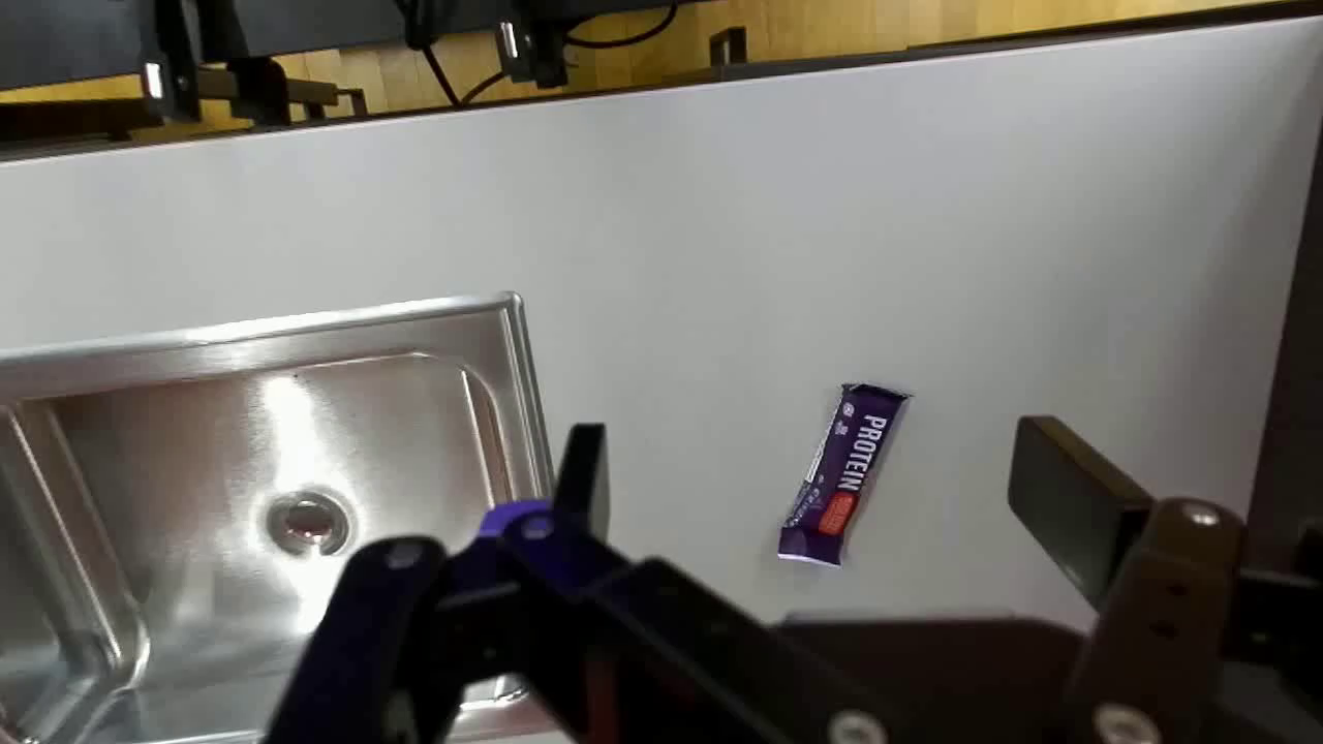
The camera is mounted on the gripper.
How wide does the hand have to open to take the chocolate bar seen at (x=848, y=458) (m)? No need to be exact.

My estimate is 0.04 metres.

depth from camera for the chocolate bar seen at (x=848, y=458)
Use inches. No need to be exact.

The depth is 21 inches.

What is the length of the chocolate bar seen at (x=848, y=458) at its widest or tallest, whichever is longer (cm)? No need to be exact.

Estimated 14 centimetres.

